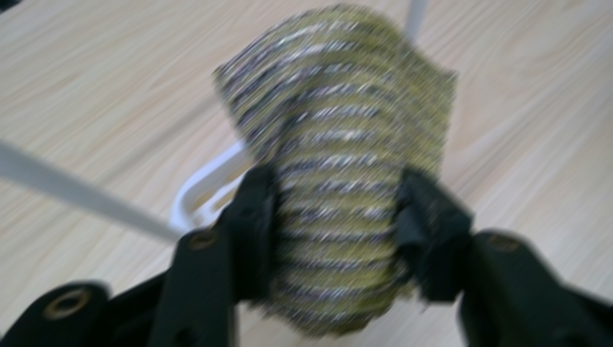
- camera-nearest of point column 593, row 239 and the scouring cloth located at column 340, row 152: the scouring cloth located at column 340, row 152
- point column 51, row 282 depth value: 0.19 meters
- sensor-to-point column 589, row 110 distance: 0.21 meters
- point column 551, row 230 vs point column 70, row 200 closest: point column 70, row 200
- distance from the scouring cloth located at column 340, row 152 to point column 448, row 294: 0.05 meters
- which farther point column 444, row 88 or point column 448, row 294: point column 444, row 88
